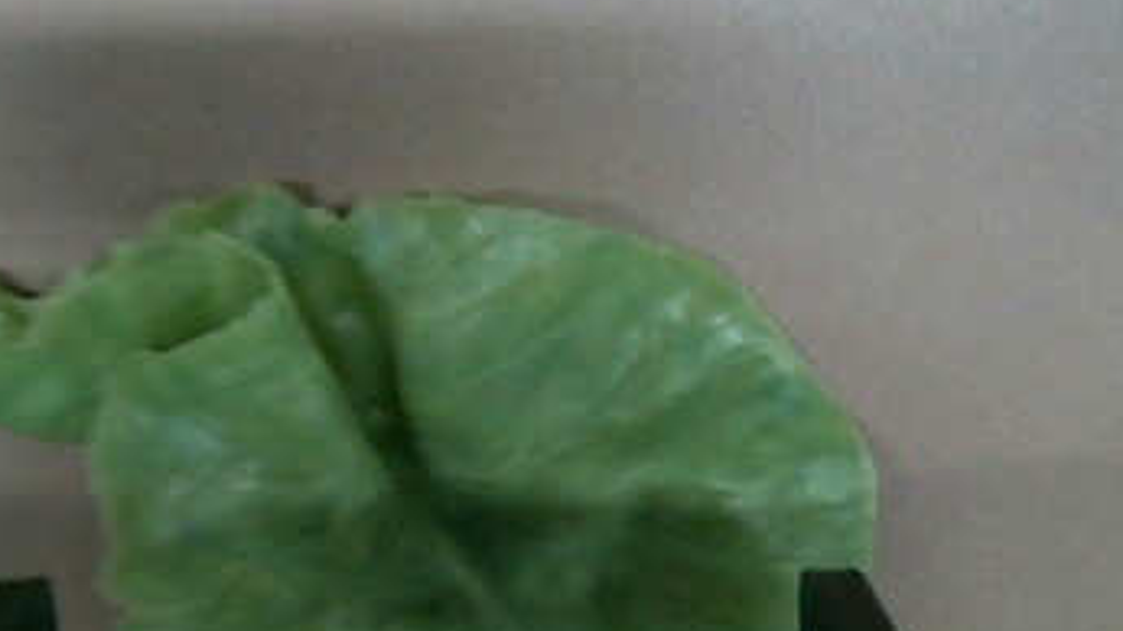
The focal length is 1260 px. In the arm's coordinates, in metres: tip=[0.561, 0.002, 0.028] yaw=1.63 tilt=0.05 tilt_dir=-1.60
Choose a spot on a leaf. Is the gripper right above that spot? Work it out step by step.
Leaf: at (444, 583)
Where the gripper would land: (451, 512)
Error right in the picture: about -0.002 m
Error up in the picture: about -0.011 m
Picture right, in the arm's axes = (cos(yaw), sin(yaw)) = (cos(1.63), sin(1.63)) = (-0.059, 0.998)
Picture up, in the arm's axes = (-sin(yaw), cos(yaw)) = (-0.998, -0.059)
Move = error right * picture right + error up * picture up = -0.002 * (-0.059, 0.998) + (-0.011) * (-0.998, -0.059) = (0.011, -0.001) m
Target = tip + move = (0.561, 0.002) + (0.011, -0.001) = (0.572, 0.001) m
Distance to move = sqrt(0.011^2 + (-0.001)^2) = 0.011 m
Lined up (within 0.02 m)? 0.011 < 0.02, so yes
